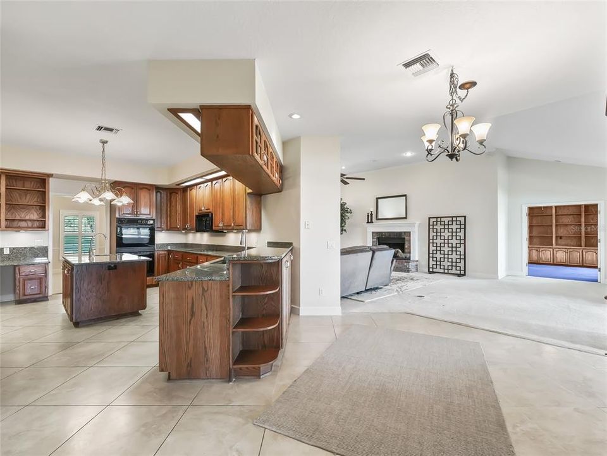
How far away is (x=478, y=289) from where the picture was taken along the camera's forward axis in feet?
19.6

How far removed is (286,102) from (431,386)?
3.03 meters

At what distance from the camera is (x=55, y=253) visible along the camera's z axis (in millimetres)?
8320

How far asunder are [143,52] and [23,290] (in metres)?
5.01

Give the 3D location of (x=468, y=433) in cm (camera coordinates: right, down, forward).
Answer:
(99, 123, 173)

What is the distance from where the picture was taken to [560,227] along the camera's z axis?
9562 mm

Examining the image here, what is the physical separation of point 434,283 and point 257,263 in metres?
5.13

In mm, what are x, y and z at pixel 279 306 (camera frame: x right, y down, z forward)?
(-238, 764, 2824)

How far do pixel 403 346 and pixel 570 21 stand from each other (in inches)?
117

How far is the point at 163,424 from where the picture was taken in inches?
71.7

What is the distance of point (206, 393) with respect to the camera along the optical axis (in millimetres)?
2189

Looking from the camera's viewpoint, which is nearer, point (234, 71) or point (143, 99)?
point (234, 71)

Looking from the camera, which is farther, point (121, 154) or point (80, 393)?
point (121, 154)

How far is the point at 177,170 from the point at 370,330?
16.6 ft

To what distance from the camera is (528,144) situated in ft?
18.9

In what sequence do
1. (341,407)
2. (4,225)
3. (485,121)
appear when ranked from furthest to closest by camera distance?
(4,225) → (485,121) → (341,407)

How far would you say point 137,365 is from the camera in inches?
104

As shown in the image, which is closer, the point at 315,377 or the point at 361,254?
the point at 315,377

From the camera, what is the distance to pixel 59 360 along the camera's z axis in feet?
8.98

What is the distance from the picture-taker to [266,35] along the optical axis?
2.13 m

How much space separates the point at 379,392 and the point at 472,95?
10.2ft

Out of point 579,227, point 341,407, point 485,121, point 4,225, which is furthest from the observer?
point 579,227

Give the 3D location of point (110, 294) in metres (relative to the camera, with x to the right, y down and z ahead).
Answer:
(-2.66, 0.91, 3.98)
